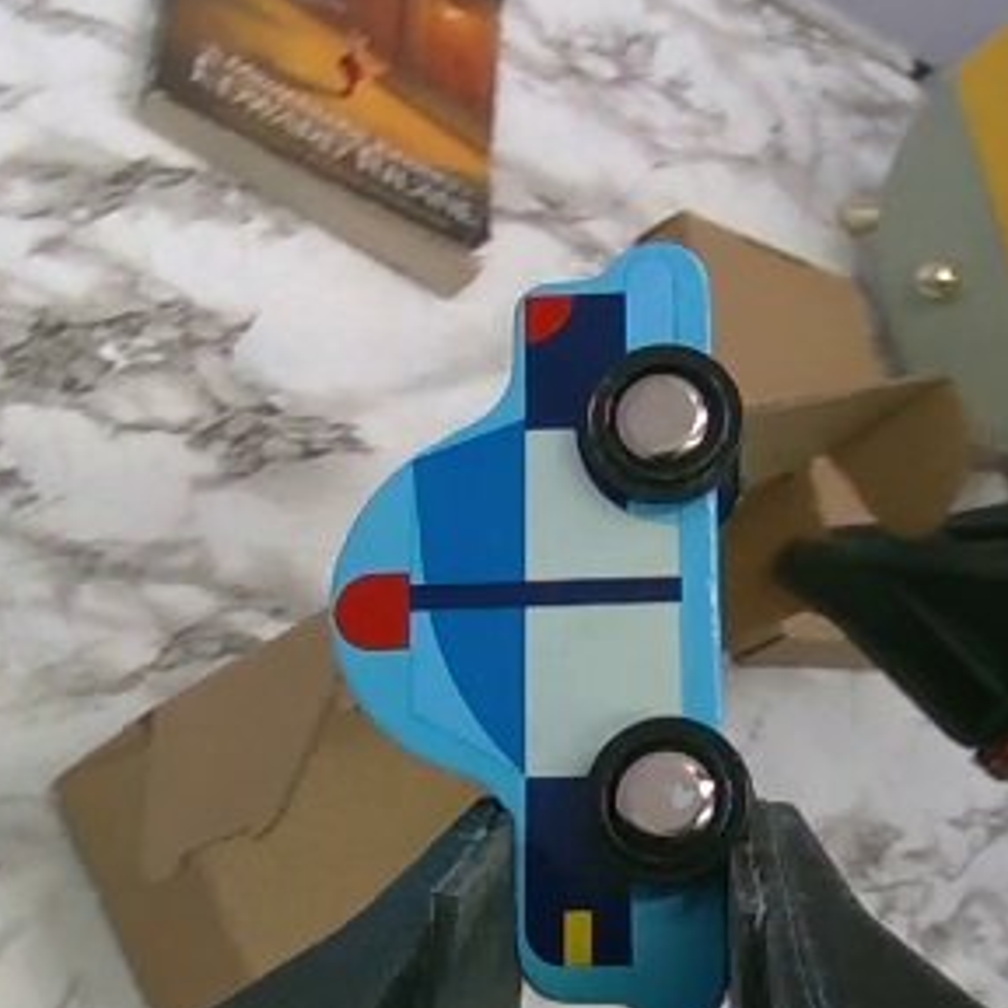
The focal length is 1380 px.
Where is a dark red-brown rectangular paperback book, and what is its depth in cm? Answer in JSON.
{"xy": [327, 36], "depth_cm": 49.9}
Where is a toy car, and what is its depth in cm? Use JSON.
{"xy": [530, 572], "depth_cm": 14.1}
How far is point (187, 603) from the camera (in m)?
0.403
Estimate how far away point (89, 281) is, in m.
0.412
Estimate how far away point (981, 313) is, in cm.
71.8
